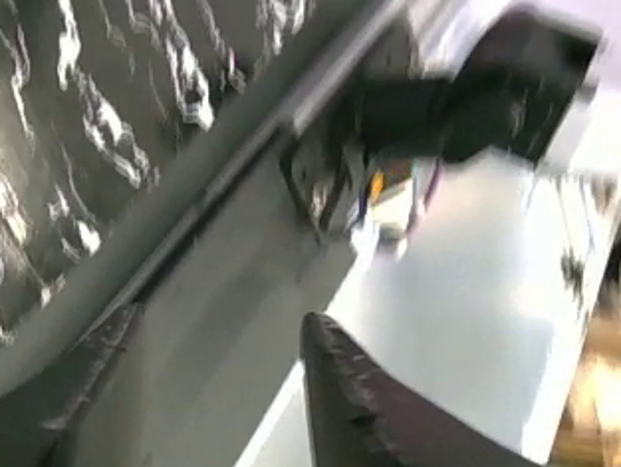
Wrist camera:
- How far does point (512, 398) lie from the point of view of this shot? Reply in plain English.
- Along the camera's viewing axis, point (512, 398) is 82.7 centimetres out.
- How far does point (344, 289) lie from the point of view of this shot? Reply in plain English.
- Along the camera's viewing axis, point (344, 289) is 53.6 centimetres out.
- How far does point (193, 424) lie from the point of view of this shot? Reply in plain English.
- Along the camera's viewing axis, point (193, 424) is 40.7 centimetres out.
- How far does point (594, 199) lie from the point of view of this shot? Reply in plain English.
- Along the camera's viewing axis, point (594, 199) is 108.7 centimetres out.
- How far does point (284, 267) lie from the point of view of this shot? Reply in plain English.
- Along the camera's viewing axis, point (284, 267) is 47.5 centimetres out.
- How far does point (241, 412) lie from the point of view of this shot? Reply in plain English.
- Along the camera's viewing axis, point (241, 412) is 44.0 centimetres out.
